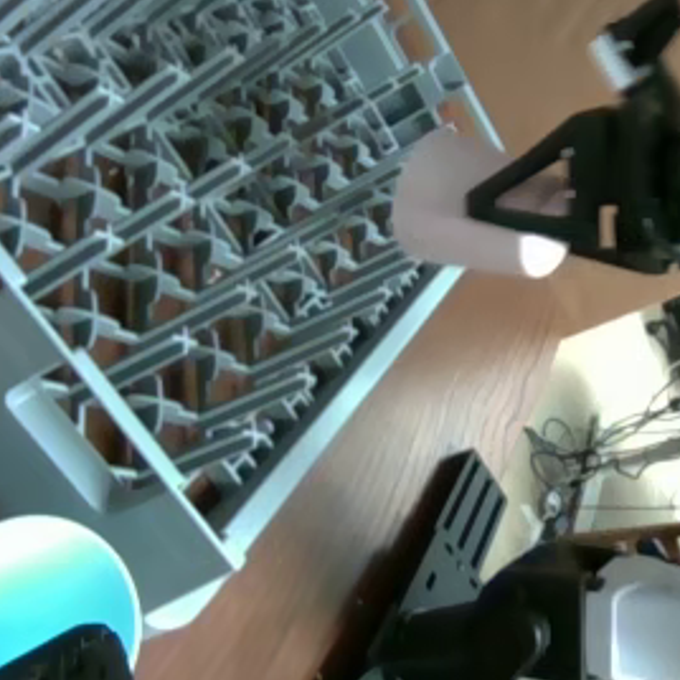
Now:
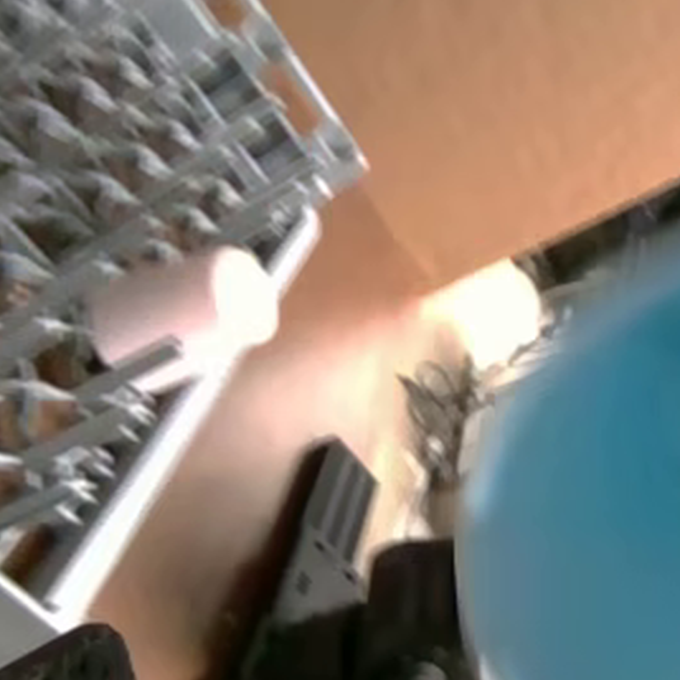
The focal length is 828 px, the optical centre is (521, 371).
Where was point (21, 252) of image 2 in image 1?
[220, 237]
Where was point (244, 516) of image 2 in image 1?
[382, 509]
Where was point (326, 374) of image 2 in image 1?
[467, 391]
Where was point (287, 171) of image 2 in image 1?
hidden
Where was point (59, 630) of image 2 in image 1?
[226, 557]
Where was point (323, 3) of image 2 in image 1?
[500, 50]
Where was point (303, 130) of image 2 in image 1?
hidden
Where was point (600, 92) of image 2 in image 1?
out of view
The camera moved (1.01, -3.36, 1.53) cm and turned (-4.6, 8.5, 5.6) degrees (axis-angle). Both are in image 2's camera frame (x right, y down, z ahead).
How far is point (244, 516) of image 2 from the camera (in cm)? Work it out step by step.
Same point in image 1: (382, 509)
Lens distortion: small
With the camera's turn undone = (382, 509) rotated by (4.6, -8.5, -5.6) degrees = (265, 464)
Disparity in y = 464 - 516 = -52 px
Pixels from centre = 464 - 371 = 93 px
Depth = (focal length × move down - pixels from centre × move ahead) / disparity = (828 × (-3.36) - 93 × 1.53) / (-52) = (-2782.08 - 142.29) / (-52) = -2924.37 / (-52) = 56.2 cm
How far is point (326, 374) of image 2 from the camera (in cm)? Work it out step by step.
Same point in image 1: (467, 391)
Lens distortion: small
With the camera's turn undone = (467, 391) rotated by (4.6, -8.5, -5.6) degrees = (341, 336)
Disparity in y = 336 - 374 = -38 px
Pixels from centre = 336 - 371 = -35 px
Depth = (focal length × move down - pixels from centre × move ahead) / disparity = (828 × (-3.36) - (-35) × 1.53) / (-38) = (-2782.08 - (-53.55)) / (-38) = -2728.53 / (-38) = 71.8 cm
